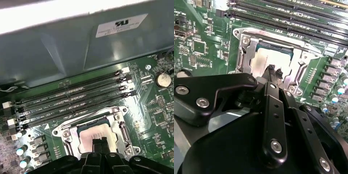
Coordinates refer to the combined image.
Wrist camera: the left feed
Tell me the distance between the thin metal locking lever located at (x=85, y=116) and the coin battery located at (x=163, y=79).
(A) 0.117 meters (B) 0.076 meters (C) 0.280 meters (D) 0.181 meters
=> A
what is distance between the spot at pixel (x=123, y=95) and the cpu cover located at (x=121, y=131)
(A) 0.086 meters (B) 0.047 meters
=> B
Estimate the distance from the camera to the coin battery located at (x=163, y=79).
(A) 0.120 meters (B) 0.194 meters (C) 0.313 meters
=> B
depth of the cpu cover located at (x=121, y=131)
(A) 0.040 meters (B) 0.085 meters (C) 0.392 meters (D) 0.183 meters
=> D
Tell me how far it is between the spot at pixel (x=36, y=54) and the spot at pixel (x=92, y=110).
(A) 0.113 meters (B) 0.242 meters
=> A
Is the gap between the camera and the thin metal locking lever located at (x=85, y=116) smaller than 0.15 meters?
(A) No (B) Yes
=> A
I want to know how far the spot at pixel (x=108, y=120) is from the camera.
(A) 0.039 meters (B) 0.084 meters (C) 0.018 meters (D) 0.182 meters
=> D
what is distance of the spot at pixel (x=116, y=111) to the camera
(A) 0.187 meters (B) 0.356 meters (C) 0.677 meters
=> A
